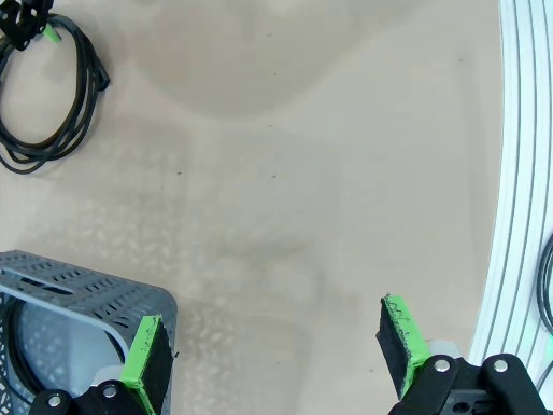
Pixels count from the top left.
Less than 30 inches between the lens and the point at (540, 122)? yes
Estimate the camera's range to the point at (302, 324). roughly 13.2 inches
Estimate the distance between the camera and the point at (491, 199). roughly 12.7 inches
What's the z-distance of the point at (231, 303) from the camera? roughly 13.3 inches
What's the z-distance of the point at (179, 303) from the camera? roughly 13.3 inches
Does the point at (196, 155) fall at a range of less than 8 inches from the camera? no
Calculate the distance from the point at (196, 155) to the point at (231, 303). roughly 5.2 inches
